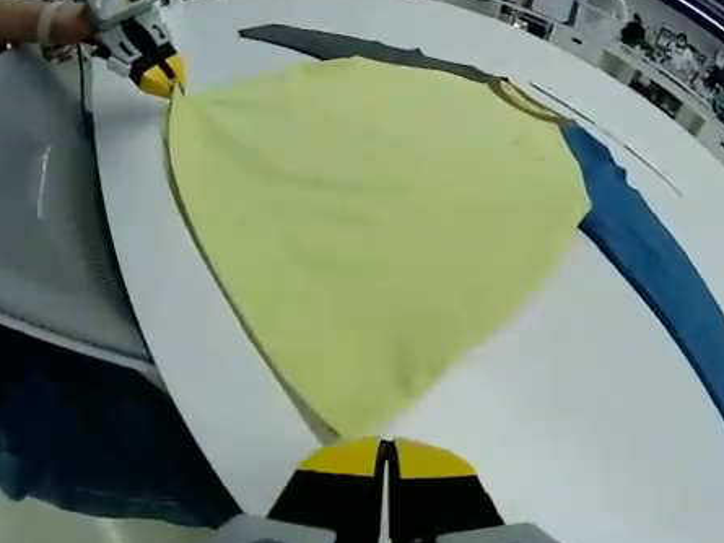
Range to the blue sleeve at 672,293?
about 19.8 cm
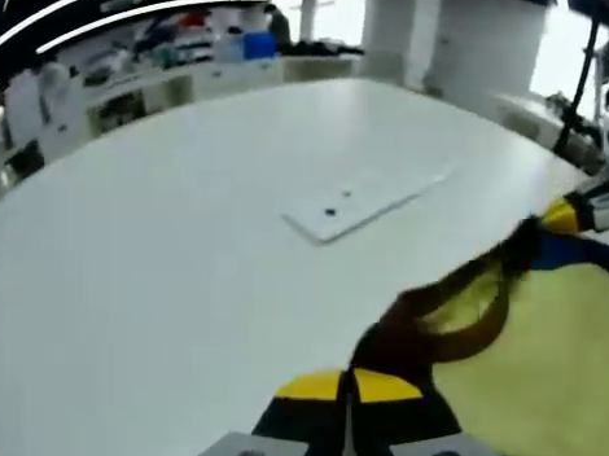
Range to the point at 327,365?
about 13.2 cm
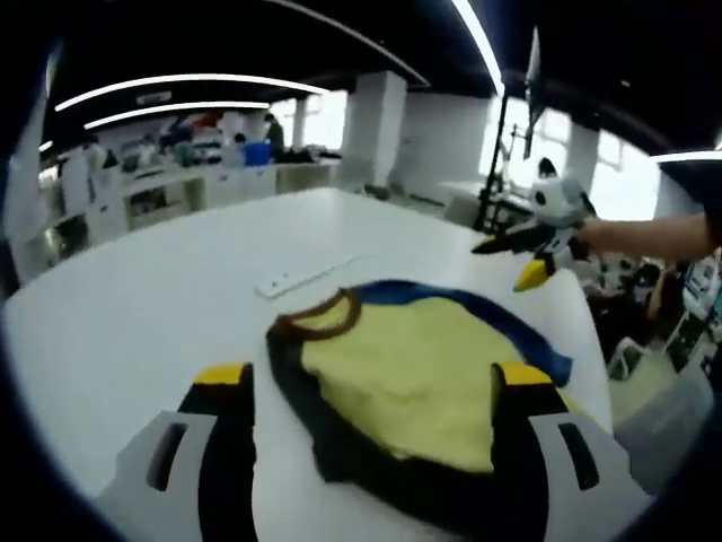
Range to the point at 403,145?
about 447.2 cm
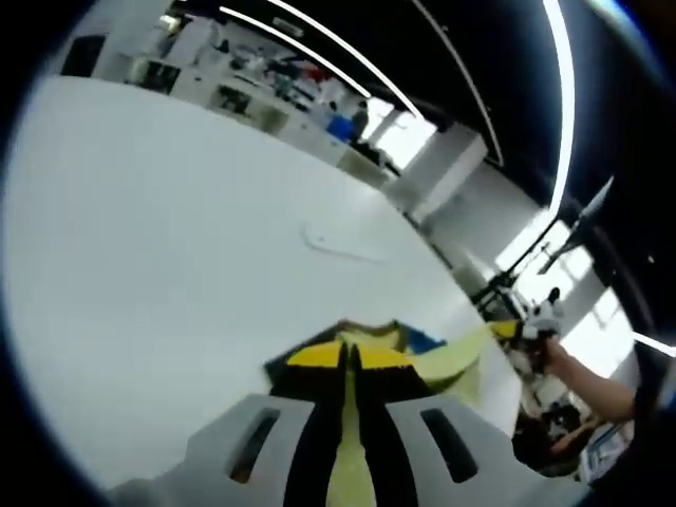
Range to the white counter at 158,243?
about 18.0 cm
